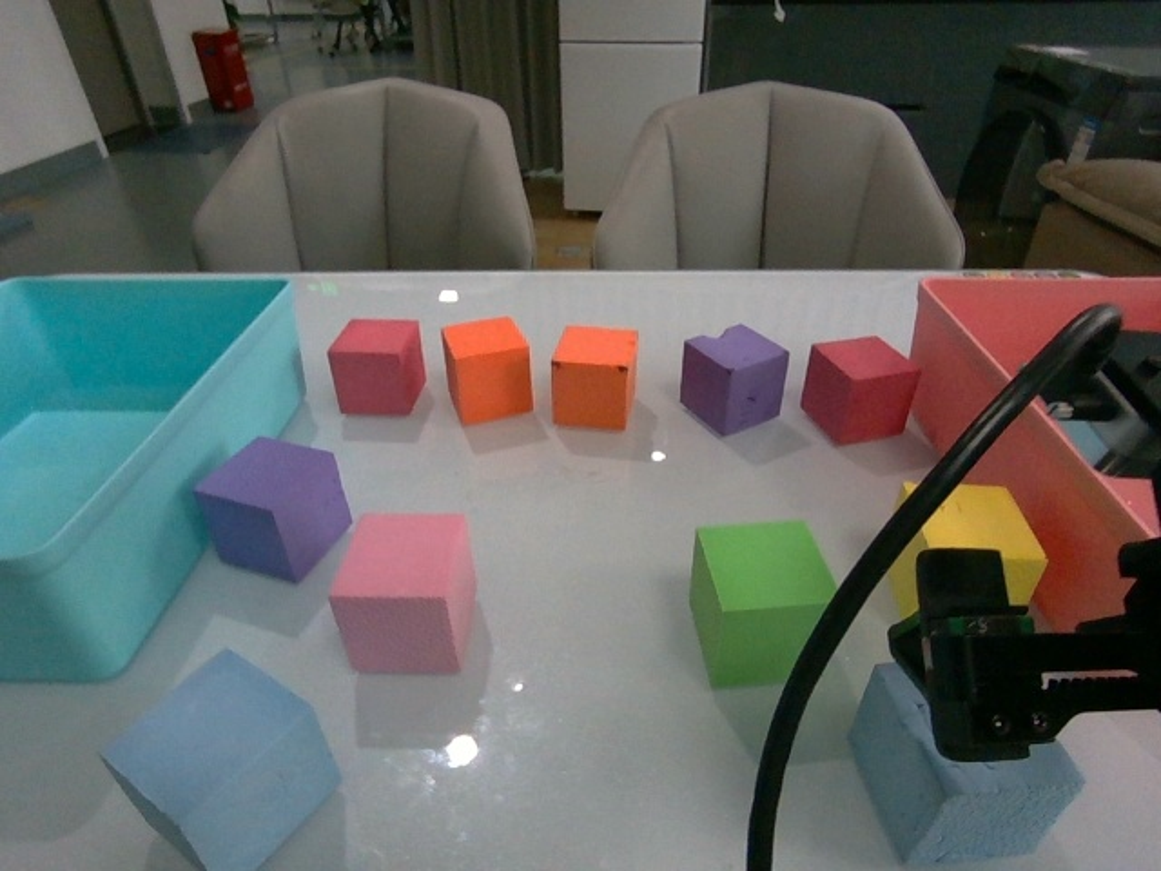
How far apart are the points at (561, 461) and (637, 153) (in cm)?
60.6
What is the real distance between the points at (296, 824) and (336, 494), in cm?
20.1
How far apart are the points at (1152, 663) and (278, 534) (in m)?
0.392
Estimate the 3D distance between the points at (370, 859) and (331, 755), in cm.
4.7
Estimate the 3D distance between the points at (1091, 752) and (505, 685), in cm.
30.2
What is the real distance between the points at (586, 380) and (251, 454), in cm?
24.1
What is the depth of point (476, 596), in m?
0.420
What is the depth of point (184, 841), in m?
0.269
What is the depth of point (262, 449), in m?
0.451
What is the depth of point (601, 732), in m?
0.362
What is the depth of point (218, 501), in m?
0.419
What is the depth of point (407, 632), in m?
0.364
